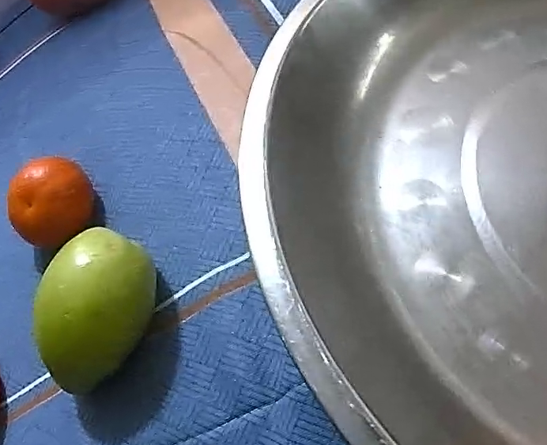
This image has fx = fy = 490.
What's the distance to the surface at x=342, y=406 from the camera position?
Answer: Looking through the camera, the surface at x=342, y=406 is about 94 millimeters away.
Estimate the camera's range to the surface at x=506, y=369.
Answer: The z-distance from the camera to the surface at x=506, y=369 is 115 millimeters.
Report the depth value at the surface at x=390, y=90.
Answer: From where the picture was taken, the surface at x=390, y=90 is about 164 millimeters away.
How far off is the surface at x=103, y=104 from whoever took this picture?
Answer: The z-distance from the camera to the surface at x=103, y=104 is 215 millimeters.
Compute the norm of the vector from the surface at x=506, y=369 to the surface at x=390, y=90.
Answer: The vector from the surface at x=506, y=369 to the surface at x=390, y=90 has a length of 99 millimeters.
